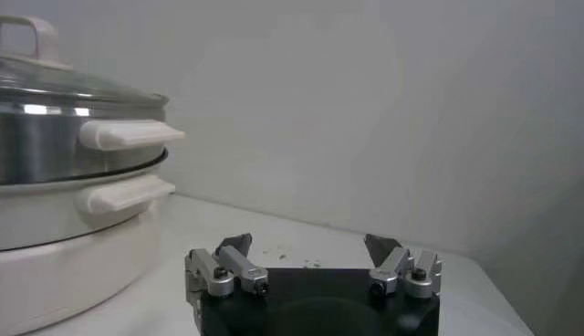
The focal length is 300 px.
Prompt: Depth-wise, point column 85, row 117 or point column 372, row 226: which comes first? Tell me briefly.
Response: That's point column 85, row 117.

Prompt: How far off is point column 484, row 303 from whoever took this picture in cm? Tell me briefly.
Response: Roughly 42.1 cm.

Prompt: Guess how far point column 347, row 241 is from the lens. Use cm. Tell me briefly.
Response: Approximately 55.3 cm.

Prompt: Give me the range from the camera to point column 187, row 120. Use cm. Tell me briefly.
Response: About 62.6 cm from the camera.

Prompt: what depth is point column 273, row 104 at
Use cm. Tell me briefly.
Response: The camera is 58.0 cm from point column 273, row 104.

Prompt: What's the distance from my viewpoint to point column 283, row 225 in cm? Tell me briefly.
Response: The camera is 58.8 cm from point column 283, row 225.

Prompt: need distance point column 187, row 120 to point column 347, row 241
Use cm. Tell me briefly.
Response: 40.5 cm

